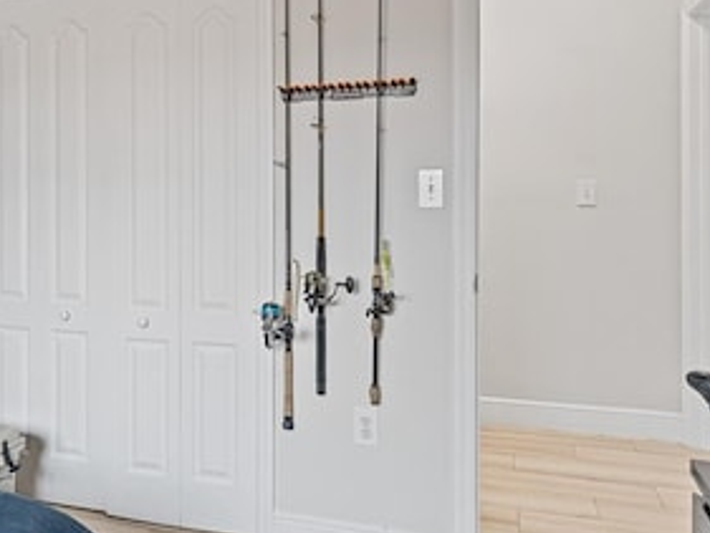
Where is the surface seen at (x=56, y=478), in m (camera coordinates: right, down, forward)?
(-1.17, 0.84, 2.92)

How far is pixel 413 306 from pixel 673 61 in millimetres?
2387

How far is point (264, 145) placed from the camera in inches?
103

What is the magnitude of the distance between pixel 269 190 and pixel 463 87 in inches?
27.6

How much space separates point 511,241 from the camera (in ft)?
14.5

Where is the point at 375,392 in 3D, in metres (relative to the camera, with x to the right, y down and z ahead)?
(0.05, 0.40, 2.59)

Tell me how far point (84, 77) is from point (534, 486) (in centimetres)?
248

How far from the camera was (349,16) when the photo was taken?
256cm

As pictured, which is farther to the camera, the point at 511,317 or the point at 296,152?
the point at 511,317

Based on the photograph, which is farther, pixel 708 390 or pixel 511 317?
pixel 511 317

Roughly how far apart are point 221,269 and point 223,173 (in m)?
0.34

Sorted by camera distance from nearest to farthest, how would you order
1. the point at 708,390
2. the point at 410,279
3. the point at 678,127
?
the point at 708,390 < the point at 410,279 < the point at 678,127

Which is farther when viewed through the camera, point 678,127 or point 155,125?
point 678,127

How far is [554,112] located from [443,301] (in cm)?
212

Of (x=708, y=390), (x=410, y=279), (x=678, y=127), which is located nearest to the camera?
(x=708, y=390)

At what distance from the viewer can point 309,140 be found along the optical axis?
2610 millimetres

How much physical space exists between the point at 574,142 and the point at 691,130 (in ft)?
1.66

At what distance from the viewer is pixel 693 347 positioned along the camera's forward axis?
13.6 feet

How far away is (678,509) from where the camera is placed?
335cm

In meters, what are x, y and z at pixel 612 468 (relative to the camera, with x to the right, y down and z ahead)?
(1.08, 0.88, 3.79)

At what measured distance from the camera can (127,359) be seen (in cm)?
282

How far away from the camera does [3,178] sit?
2.86m

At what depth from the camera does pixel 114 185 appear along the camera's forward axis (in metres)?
2.77
